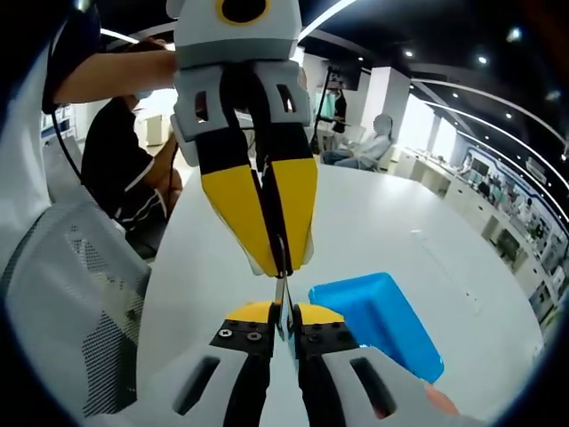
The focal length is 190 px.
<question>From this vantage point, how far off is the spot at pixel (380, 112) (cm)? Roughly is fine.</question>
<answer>321</answer>
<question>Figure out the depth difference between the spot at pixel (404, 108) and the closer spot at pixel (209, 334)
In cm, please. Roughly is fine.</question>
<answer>303</answer>
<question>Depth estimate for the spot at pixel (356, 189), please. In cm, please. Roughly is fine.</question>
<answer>58</answer>
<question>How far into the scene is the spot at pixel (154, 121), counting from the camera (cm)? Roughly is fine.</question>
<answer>260</answer>
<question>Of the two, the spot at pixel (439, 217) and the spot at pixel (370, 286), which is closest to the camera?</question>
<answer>spot at pixel (370, 286)</answer>
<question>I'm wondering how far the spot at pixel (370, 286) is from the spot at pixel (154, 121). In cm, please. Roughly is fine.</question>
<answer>407</answer>
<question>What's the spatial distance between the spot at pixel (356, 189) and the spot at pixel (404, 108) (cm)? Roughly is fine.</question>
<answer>437</answer>
